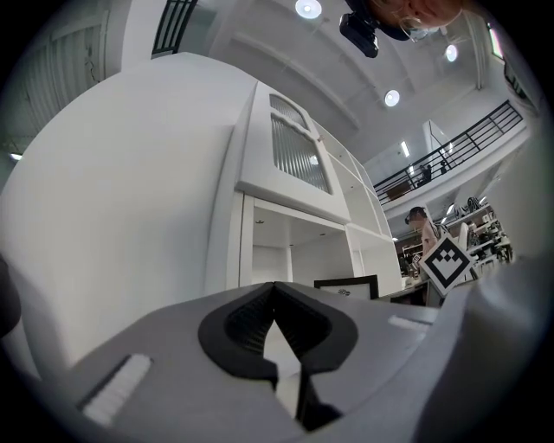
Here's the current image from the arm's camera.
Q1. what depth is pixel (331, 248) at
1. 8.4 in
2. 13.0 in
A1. 2.

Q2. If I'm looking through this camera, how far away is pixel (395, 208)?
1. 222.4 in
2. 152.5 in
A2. 2.

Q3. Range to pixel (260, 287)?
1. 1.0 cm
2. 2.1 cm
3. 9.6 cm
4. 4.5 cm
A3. 3.

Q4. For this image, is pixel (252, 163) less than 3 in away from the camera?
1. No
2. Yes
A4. 1.

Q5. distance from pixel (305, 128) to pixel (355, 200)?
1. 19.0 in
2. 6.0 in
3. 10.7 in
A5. 1.

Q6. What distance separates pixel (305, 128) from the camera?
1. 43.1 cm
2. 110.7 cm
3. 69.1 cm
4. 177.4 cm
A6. 1.

